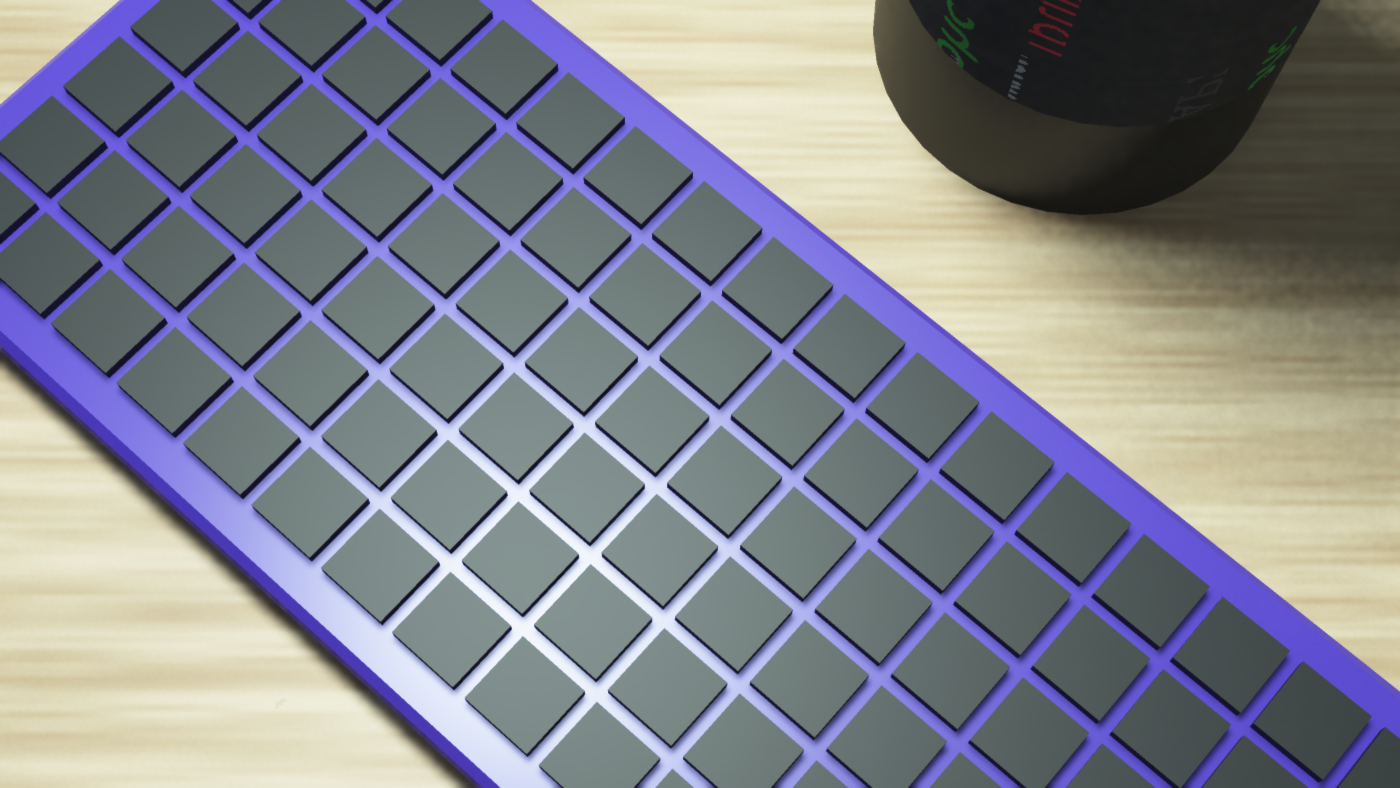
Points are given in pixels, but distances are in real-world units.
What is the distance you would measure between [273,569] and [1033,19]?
0.18m

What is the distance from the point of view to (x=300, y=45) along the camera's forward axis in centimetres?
44.4

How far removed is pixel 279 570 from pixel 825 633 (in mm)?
106

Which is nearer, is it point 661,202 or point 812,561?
point 812,561

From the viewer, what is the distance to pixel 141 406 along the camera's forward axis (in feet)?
1.37

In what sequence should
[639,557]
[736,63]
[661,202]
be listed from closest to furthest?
[639,557]
[661,202]
[736,63]

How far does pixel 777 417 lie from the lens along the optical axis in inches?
16.40

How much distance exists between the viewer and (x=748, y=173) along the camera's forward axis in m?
0.44

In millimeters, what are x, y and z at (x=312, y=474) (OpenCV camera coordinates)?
(-75, 16, 411)

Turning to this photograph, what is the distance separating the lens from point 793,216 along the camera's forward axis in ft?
1.43

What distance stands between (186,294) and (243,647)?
2.82 inches

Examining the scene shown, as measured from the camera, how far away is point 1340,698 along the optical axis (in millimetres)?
399

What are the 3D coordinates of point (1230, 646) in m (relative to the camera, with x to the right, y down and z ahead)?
(0.101, 0.048, 0.402)

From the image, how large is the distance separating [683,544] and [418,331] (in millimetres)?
70

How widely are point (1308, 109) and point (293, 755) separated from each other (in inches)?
10.08

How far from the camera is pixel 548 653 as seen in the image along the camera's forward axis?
15.82 inches

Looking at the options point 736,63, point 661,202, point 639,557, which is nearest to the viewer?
point 639,557

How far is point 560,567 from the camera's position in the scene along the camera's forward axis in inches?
15.94

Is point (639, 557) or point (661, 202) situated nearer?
point (639, 557)

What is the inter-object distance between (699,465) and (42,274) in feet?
0.45

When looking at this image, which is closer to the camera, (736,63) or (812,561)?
(812,561)

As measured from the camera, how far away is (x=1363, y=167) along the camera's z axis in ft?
1.50

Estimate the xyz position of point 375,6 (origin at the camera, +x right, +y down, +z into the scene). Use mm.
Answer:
(-69, -82, 448)
